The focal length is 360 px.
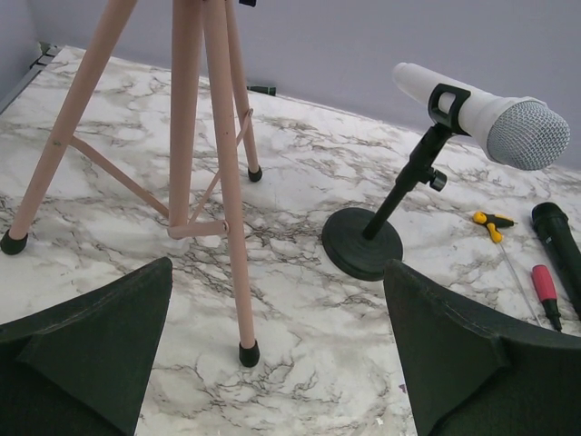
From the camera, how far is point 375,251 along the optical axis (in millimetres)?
457

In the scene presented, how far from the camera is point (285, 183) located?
0.518 meters

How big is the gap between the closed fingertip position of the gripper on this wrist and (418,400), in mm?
71

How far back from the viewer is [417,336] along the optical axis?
110mm

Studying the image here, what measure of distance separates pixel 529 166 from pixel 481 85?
0.517 metres

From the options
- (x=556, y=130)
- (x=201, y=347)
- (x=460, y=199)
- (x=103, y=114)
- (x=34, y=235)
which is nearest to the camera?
(x=556, y=130)

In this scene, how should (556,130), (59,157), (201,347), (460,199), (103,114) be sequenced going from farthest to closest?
(460,199) → (103,114) → (201,347) → (59,157) → (556,130)

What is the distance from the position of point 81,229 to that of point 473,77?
68.6 cm

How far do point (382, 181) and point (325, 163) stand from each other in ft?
0.325

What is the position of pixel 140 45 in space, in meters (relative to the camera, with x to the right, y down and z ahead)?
(-0.265, -0.305, 0.609)

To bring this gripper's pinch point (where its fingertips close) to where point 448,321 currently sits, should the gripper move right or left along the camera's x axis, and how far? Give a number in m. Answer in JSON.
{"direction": "right", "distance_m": 0.046}

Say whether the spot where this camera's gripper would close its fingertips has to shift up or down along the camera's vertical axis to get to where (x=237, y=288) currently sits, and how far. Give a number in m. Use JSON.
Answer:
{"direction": "down", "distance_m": 0.035}

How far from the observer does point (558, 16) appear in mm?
581

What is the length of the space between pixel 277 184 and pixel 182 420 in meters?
0.315

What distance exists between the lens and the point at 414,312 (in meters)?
0.113

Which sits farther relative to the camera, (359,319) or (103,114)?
(103,114)

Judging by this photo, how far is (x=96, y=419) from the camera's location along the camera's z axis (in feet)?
0.303

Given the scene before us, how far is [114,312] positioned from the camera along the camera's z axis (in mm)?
101

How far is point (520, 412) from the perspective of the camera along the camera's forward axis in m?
0.063

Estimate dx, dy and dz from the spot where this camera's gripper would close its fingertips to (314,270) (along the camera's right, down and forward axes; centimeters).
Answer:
(3.2, 4.0, 28.7)

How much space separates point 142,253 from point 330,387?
0.796ft

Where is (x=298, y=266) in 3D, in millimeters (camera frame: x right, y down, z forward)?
(6, 54, 433)

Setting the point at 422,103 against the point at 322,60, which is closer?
the point at 422,103

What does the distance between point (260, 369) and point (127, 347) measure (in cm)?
26.0

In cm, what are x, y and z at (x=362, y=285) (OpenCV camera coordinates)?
(8.6, 7.8, 44.1)

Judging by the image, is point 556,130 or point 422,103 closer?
point 556,130

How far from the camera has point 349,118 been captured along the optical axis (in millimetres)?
680
